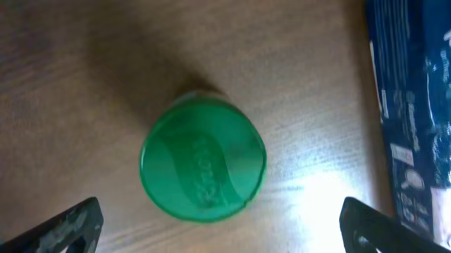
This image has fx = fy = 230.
Does the left half of the photo contain less or more of the blue tissue pack at pixel (409, 23) than the right half?
1. less 2. more
Answer: 1.
If the blue tissue pack at pixel (409, 23) tows the green-lidded jar at pixel (202, 164) behind it, which way is the pair heading in the image, left or right?
1. right 2. left
Answer: 1.
